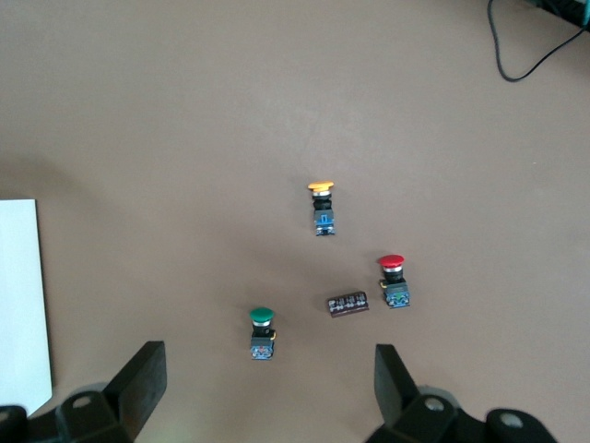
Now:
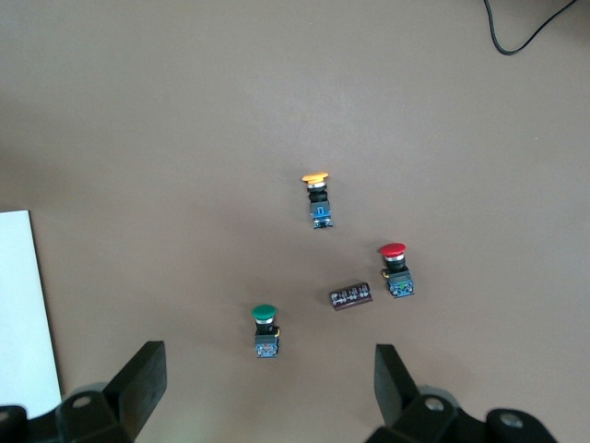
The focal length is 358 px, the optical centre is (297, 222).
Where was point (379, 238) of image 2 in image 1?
[379, 249]
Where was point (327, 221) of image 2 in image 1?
[330, 229]
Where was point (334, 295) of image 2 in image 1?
[331, 302]
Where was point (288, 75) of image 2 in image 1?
[300, 85]
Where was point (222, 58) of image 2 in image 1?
[238, 65]
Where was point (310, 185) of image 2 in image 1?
[315, 192]
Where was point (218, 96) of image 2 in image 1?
[231, 101]
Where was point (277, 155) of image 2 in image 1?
[285, 162]
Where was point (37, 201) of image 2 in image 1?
[43, 192]
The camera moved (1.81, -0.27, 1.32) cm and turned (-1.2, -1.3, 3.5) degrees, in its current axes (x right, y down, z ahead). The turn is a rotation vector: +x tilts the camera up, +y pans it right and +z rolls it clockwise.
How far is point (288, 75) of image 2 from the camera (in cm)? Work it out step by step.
Match in image 1: (300, 85)
Lens distortion: small
Without the rotation = (300, 85) rotated by (1.2, 1.3, -3.5) degrees = (300, 76)
Parallax in x = 300 - 288 = 12 px
Pixels from centre = 300 - 297 = 3 px
Depth = (focal length × move right - pixels from centre × move ahead) / parallax = (358 × 1.81 - 3 × 1.32) / 12 = (647.98 - 3.96) / 12 = 644.02 / 12 = 53.7 cm
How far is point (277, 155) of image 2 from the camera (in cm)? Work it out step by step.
Match in image 1: (285, 162)
Lens distortion: small
Without the rotation = (285, 162) rotated by (1.2, 1.3, -3.5) degrees = (289, 155)
Parallax in x = 289 - 277 = 12 px
Pixels from centre = 289 - 297 = -8 px
Depth = (focal length × move right - pixels from centre × move ahead) / parallax = (358 × 1.81 - (-8) × 1.32) / 12 = (647.98 - (-10.56)) / 12 = 658.54 / 12 = 54.9 cm
